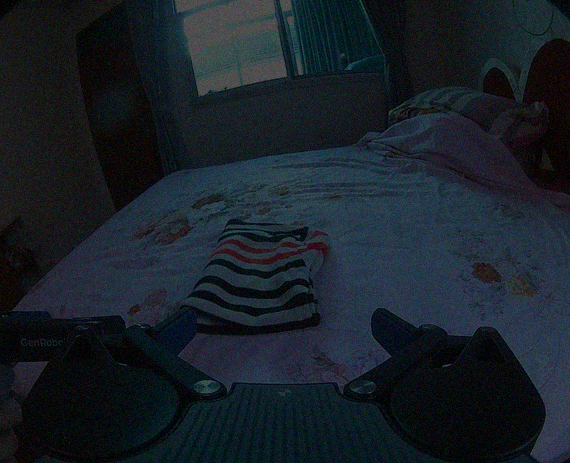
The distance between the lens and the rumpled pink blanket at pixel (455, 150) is 2.3 feet.
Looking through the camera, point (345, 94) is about 5.8 feet away.
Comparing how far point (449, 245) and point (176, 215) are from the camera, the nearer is point (449, 245).
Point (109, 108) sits 6.4 feet from the camera.
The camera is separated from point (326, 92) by 5.8 feet.
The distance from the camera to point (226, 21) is 5.3 feet.
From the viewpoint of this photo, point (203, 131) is 6.7 feet away.
